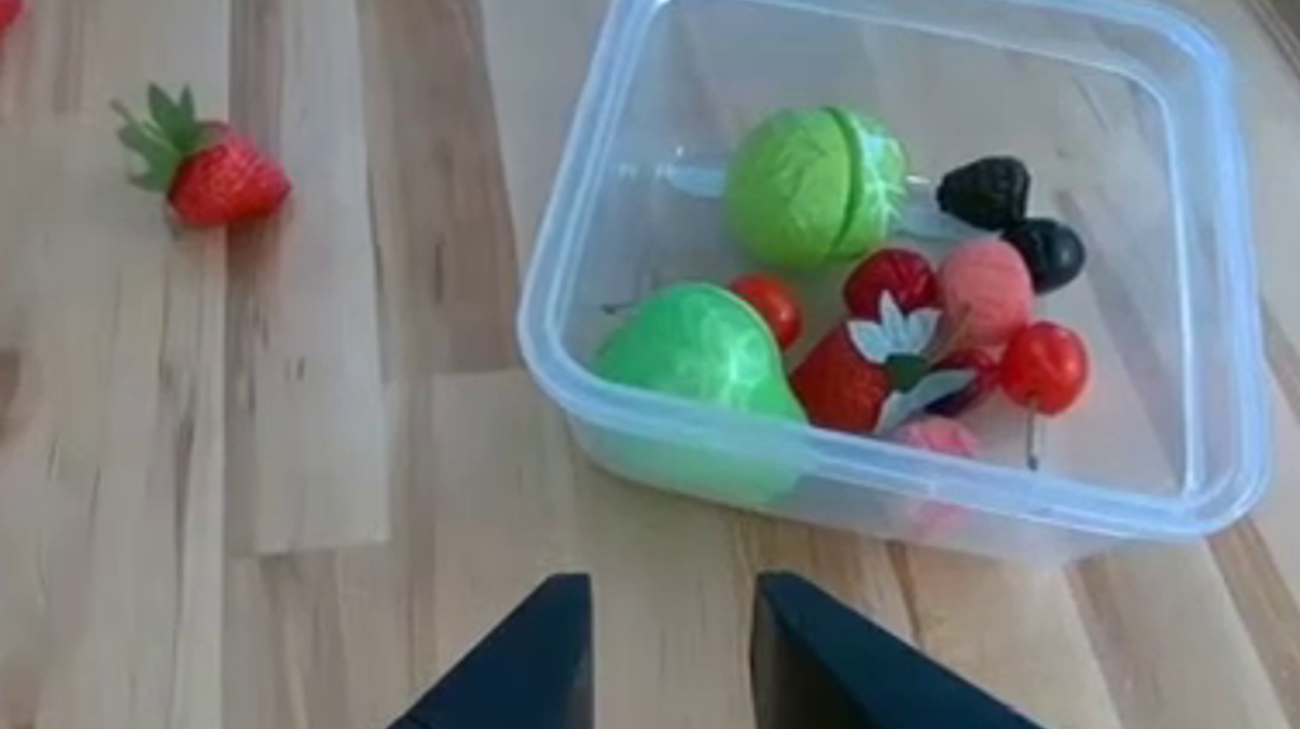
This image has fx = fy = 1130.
If someone pokes the right side of the strawberry at <202, 164> from the camera's perspective, does it slide farther or closer with respect to the toy produce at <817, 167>?
a. closer
b. farther
Answer: b
Relative to the strawberry at <202, 164>, is the camera's pointing error a rightward one?
a. no
b. yes
Answer: b
